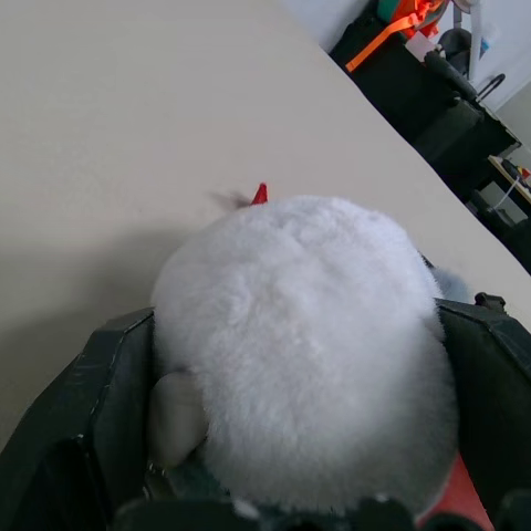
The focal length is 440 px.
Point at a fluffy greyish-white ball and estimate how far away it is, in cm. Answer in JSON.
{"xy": [302, 331], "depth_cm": 7.8}
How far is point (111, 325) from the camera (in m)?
0.087
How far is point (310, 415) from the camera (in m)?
0.073
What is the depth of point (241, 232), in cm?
9.5
